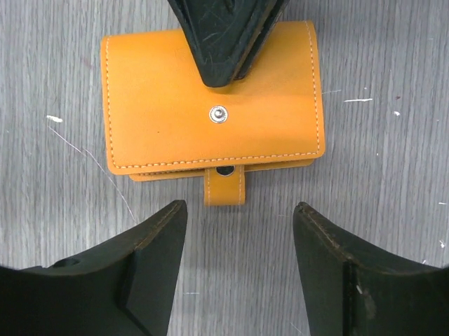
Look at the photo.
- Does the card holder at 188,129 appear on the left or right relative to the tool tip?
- Left.
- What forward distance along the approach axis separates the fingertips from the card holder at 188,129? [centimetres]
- 2.5 centimetres.
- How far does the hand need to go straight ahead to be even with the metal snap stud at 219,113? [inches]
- 1.3 inches.
